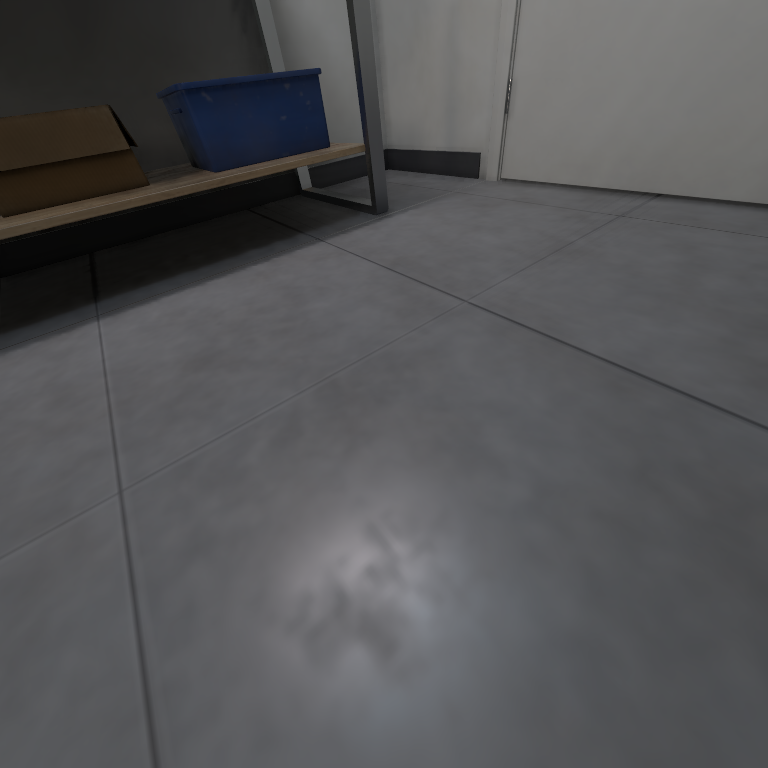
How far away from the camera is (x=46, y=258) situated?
1101 millimetres

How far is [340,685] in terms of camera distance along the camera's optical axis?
0.235 meters

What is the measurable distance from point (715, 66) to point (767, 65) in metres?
0.092

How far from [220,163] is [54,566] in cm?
96.1

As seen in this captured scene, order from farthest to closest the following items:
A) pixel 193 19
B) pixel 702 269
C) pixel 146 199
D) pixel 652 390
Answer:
pixel 193 19 → pixel 146 199 → pixel 702 269 → pixel 652 390

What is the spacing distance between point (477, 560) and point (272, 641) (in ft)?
0.601

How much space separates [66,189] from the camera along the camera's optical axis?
0.753 metres

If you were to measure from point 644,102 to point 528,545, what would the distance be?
1204mm

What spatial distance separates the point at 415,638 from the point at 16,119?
1.161 meters

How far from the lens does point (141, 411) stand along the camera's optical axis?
48.6 cm

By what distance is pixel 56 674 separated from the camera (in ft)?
0.850

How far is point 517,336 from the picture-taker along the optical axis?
0.518 metres

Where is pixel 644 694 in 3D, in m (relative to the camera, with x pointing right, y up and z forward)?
(0.175, -0.209, 0.215)

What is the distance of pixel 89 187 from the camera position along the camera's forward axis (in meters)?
0.774

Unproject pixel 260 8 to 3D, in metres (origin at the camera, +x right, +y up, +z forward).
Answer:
(-0.415, 1.262, 1.074)

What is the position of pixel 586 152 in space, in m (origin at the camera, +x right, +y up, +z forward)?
(0.637, 0.729, 1.006)

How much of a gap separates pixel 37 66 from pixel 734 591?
1784 mm

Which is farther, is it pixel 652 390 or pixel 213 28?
pixel 213 28

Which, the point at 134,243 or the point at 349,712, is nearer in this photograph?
the point at 349,712

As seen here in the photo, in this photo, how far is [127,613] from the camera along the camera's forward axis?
28.6 centimetres

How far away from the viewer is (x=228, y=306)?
0.716 metres

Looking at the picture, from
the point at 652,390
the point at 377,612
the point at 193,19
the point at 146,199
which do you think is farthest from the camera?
the point at 193,19

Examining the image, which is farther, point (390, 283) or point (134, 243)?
point (134, 243)
